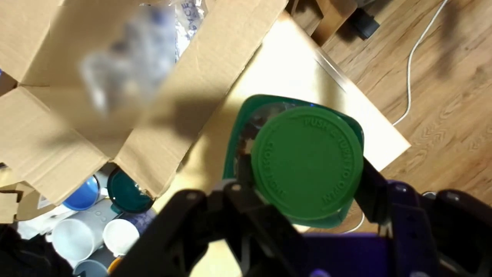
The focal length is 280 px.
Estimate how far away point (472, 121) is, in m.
1.257
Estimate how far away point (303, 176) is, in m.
0.138
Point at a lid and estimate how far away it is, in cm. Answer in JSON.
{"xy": [306, 151], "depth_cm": 14.0}
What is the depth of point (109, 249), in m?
0.622
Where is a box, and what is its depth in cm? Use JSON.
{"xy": [55, 149], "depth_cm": 36.9}
